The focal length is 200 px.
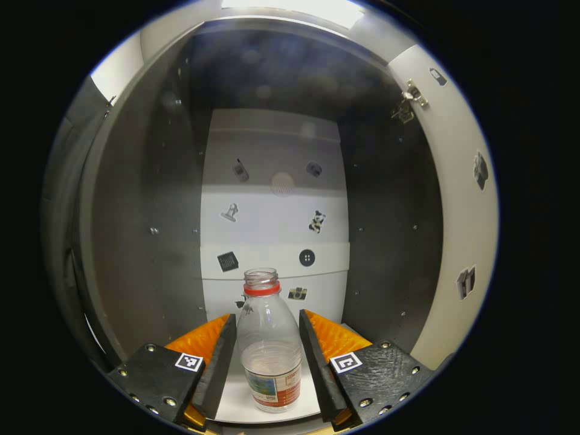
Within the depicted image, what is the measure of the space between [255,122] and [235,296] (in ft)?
1.459

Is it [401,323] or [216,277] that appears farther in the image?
[216,277]

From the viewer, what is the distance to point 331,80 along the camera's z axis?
284 millimetres

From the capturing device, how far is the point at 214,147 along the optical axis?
369 mm

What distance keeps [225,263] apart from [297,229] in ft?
0.565

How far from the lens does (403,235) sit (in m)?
0.259

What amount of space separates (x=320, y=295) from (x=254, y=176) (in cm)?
33.9

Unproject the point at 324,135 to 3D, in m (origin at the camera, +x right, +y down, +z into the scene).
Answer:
(0.096, -0.243, 0.456)

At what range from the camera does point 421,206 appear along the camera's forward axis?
0.225m

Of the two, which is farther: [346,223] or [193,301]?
[346,223]

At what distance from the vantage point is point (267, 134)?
41.1 cm

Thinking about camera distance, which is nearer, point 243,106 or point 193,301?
point 193,301

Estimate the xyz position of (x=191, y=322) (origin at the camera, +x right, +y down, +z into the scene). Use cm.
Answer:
(-15.9, 20.1, 24.5)

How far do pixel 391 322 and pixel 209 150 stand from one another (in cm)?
51.8

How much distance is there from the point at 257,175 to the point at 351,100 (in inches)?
11.66

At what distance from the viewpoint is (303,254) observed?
1.341 ft

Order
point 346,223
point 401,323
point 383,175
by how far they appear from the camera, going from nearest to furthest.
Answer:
point 401,323
point 383,175
point 346,223

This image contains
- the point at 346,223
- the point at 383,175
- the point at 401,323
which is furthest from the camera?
the point at 346,223

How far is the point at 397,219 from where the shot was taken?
0.277 meters

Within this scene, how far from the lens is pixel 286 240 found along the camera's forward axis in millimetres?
407

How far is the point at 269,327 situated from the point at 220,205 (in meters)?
0.301

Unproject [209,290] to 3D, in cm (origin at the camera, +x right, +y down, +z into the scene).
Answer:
(-16.1, 17.0, 34.1)

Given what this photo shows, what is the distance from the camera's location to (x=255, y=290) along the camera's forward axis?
13.1cm
